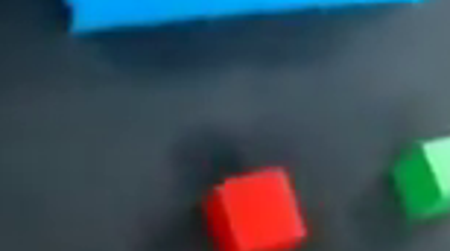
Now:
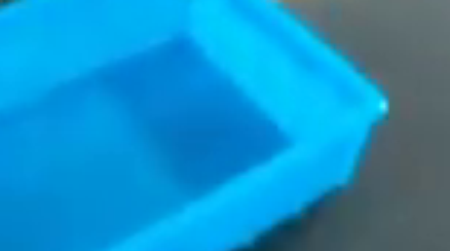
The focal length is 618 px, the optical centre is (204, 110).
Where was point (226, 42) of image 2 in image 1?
out of view
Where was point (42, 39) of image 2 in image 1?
out of view
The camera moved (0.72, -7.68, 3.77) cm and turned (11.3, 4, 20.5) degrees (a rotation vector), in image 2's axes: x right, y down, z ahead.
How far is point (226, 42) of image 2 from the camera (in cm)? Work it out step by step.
In image 1: out of view, so can't triangulate
Depth ≈ 39.4 cm
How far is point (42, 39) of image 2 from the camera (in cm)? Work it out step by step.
In image 1: out of view, so can't triangulate
Depth ≈ 35.3 cm
